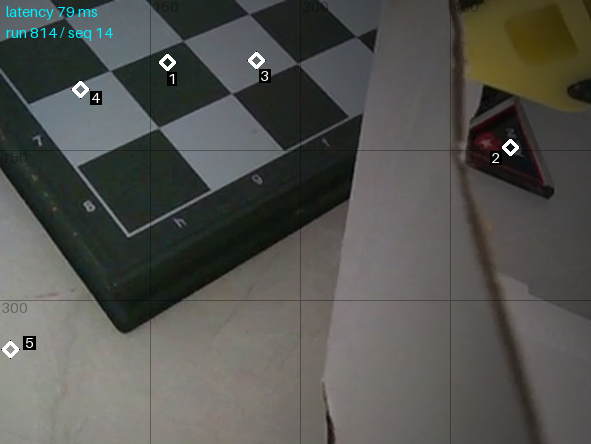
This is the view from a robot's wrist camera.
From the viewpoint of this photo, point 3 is 32.9 centimetres away.
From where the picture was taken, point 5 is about 27.4 centimetres away.
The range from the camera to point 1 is 31.9 centimetres.
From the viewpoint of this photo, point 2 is 36.8 centimetres away.
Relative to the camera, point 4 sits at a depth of 30.3 centimetres.
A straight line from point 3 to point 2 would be 15.0 centimetres long.
